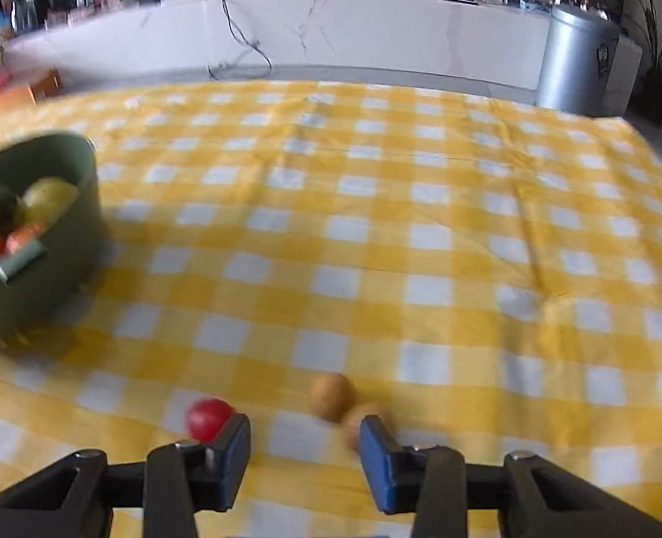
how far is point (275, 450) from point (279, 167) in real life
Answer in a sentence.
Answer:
The distance of point (279, 167) from point (275, 450) is about 0.26 m.
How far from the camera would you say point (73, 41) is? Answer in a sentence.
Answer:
Along the camera's viewing axis, point (73, 41) is 1.61 m out.
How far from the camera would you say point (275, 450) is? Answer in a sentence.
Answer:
In camera coordinates, point (275, 450) has a depth of 0.22 m.
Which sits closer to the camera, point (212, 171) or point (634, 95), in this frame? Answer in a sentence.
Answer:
In the depth comparison of point (212, 171) and point (634, 95), the closer one is point (212, 171).
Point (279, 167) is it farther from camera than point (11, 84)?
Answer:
Nope
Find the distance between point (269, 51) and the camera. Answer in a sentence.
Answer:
In this image, the depth of point (269, 51) is roughly 1.62 m.
